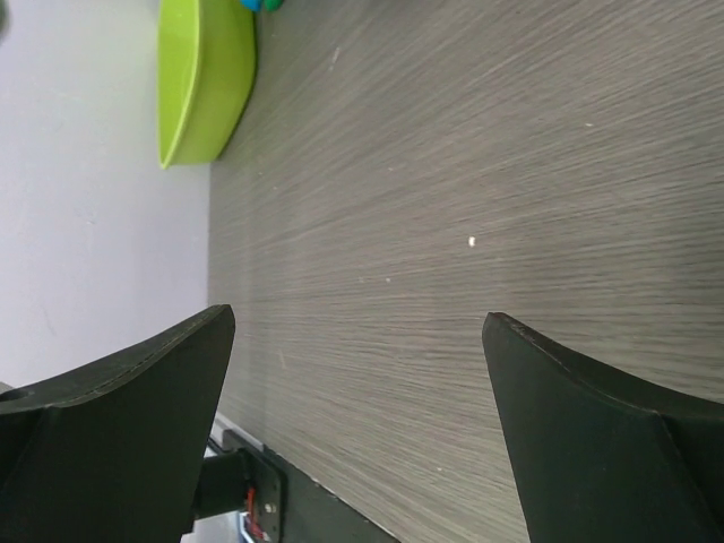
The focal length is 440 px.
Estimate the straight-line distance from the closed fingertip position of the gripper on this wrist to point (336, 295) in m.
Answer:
0.220

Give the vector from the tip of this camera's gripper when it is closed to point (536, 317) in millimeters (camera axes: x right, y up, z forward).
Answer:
(84, -4, 59)

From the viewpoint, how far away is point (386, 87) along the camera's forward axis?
32.1 centimetres

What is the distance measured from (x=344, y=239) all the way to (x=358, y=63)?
14.2 centimetres

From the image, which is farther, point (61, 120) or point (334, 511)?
point (61, 120)

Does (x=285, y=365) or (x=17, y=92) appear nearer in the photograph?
(x=285, y=365)

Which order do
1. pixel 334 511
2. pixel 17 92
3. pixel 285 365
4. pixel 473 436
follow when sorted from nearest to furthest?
pixel 473 436
pixel 334 511
pixel 285 365
pixel 17 92

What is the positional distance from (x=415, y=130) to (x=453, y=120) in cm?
3.5

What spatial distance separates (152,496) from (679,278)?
0.587 feet

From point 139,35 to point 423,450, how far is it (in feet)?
2.763

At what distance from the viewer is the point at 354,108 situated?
357 millimetres

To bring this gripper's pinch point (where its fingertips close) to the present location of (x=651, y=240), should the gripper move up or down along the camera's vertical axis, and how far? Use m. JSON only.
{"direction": "up", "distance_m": 0.030}

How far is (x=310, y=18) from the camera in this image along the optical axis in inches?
17.14

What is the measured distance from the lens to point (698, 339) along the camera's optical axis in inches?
6.04

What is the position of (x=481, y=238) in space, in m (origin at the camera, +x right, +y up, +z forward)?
(0.064, 0.018, 0.239)

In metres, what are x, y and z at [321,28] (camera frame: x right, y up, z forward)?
(-0.039, 0.228, 0.415)

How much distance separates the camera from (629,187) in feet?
0.575

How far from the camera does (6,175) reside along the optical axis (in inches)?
25.58

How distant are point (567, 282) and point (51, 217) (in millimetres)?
750

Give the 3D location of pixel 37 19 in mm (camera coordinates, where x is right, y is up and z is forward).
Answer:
(-512, 395, 691)

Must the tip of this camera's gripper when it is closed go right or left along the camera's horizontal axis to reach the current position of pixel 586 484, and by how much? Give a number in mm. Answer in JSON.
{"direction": "right", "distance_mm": 45}

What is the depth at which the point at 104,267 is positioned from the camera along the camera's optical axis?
2.313 ft

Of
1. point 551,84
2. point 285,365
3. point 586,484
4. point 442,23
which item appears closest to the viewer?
point 586,484

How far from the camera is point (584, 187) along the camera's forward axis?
191 millimetres

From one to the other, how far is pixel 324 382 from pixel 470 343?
176 mm

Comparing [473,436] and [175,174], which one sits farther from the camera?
[175,174]

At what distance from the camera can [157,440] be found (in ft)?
0.322
